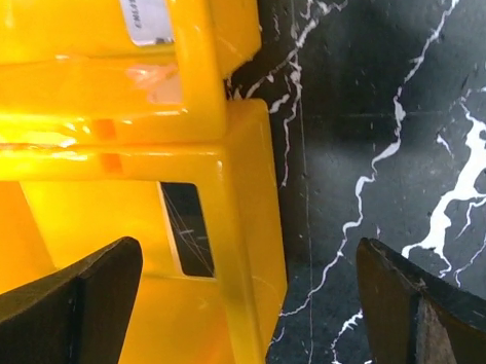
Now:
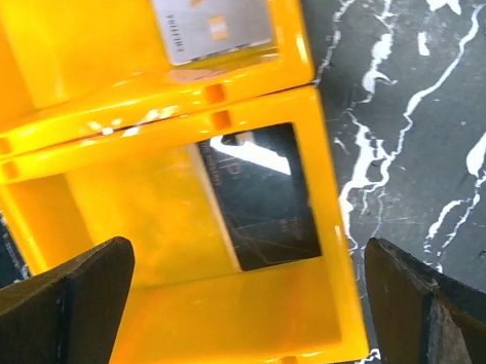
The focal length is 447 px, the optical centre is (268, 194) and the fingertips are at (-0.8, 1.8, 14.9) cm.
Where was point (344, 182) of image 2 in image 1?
[443, 192]
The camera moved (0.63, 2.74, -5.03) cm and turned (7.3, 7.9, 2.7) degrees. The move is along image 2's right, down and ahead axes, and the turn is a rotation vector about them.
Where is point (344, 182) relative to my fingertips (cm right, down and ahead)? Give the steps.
In image 1: (443, 192)
Lens distortion: small
Without the rotation = (443, 192) rotated by (-7.3, -7.9, -2.7) degrees = (377, 242)
Disparity in y = 242 − 182 = 60 px
Pixels from centre = 242 − 194 = 48 px
Depth = (focal length × move down − pixels from centre × move ahead) / disparity = (447 × 2.74 − 48 × (-5.03)) / 60 = (1224.78 − (-241.44)) / 60 = 1466.22 / 60 = 24.4 cm
Right of the camera = (x − centre x) × depth / focal length = (344 − 268) × 24.4 / 447 = 4.1 cm
Down from the camera = (y − centre y) × depth / focal length = (182 − 194) × 24.4 / 447 = -0.7 cm
From the fingertips = (right, down, depth) − fingertips = (4.1, -0.7, 24.4) − (-0.8, 1.8, 14.9) = (4.9, -2.5, 9.5) cm
Between the fingers? no
